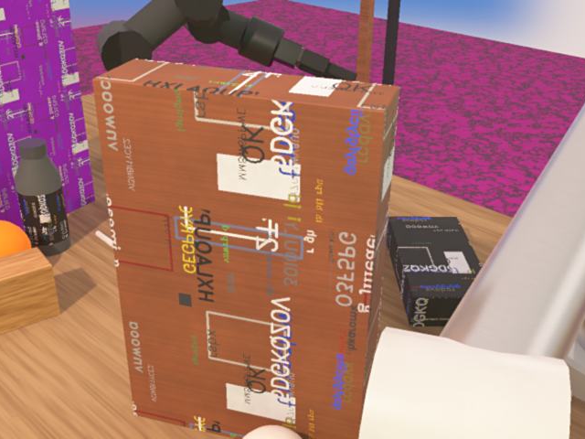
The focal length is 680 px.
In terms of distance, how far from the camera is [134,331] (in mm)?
532

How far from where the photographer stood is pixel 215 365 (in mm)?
523

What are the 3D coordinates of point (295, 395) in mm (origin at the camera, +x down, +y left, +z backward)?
(133, -2, -512)

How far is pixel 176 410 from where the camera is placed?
557 mm

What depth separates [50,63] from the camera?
0.816 m

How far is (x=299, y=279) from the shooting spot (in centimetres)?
46.4

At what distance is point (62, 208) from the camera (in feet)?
2.613

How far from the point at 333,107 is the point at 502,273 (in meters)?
0.136

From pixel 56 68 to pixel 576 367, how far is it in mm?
660

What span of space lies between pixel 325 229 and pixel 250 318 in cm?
9.8

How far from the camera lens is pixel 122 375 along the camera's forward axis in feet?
2.036

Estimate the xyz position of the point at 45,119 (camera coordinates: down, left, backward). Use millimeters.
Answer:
(-121, 299, -830)

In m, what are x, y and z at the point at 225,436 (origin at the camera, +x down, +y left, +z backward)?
(0.177, 0.055, -0.555)

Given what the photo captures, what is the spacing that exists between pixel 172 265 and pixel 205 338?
64 mm

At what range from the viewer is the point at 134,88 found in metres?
0.436

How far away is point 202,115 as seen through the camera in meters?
0.430
